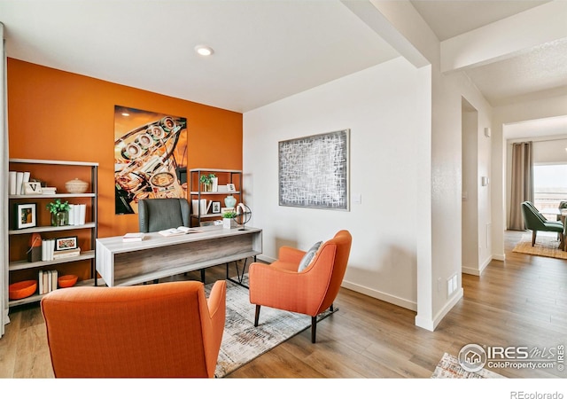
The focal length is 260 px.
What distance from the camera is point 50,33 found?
2.34 meters

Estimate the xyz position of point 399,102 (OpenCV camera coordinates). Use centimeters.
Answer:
(122, -102, 277)

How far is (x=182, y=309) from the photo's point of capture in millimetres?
1051

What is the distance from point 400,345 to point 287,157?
2.73 metres

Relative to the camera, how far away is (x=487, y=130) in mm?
4039

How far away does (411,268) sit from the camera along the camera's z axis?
2723 mm

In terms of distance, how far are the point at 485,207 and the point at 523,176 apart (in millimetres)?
4713

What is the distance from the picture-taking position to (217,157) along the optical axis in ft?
14.8

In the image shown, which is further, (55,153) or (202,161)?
(202,161)

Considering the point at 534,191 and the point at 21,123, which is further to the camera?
the point at 534,191

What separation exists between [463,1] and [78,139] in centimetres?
408

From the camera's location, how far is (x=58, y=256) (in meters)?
2.86

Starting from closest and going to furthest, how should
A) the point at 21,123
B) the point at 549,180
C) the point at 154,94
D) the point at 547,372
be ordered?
the point at 547,372 → the point at 21,123 → the point at 154,94 → the point at 549,180

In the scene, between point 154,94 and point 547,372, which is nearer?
point 547,372

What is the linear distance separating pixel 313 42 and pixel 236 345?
275 cm

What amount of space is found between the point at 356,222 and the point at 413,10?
208 cm

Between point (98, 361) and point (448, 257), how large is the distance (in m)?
2.91

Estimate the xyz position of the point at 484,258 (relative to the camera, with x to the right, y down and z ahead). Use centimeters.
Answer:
(304, 89, 398)

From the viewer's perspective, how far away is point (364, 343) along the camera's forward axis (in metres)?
2.10

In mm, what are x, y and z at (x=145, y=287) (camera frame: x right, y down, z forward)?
(-536, 343, 1024)

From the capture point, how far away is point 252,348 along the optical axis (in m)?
2.04

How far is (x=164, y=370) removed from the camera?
3.67ft

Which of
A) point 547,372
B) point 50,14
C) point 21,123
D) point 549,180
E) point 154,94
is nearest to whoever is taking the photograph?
point 547,372
